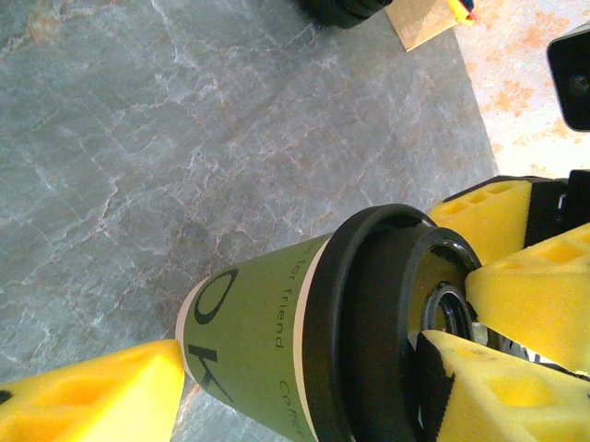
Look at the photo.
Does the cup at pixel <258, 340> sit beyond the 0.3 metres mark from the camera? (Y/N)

N

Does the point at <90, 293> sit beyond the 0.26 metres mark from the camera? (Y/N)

N

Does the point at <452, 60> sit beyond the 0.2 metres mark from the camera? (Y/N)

Y

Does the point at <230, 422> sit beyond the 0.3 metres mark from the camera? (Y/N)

N

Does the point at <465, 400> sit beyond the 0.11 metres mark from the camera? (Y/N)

N

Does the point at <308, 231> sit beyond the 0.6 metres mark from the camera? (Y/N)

N

